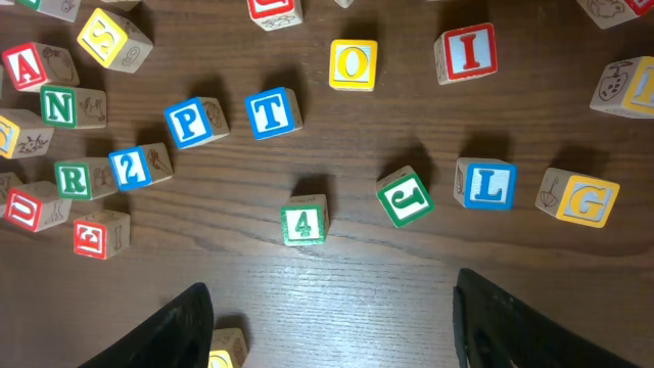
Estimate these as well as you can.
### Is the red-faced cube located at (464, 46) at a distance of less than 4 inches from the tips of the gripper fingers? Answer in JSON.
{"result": false}

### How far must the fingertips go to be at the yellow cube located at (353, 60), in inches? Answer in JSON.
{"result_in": 6.4}

